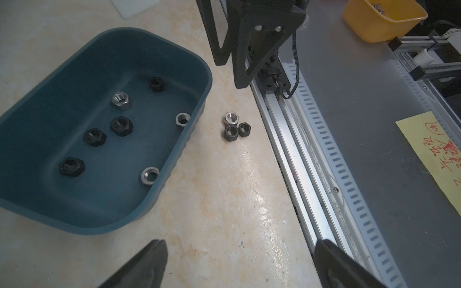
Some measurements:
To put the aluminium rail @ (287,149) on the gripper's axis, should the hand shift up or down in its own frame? down
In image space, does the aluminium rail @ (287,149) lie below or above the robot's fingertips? above
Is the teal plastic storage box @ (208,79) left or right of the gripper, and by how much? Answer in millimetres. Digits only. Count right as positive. -38
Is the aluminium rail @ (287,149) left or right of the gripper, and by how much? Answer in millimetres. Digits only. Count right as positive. +92
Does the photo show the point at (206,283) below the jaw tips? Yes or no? yes
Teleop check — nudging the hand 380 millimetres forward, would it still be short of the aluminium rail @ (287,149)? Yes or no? no
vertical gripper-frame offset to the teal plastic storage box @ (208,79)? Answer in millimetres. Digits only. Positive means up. +71
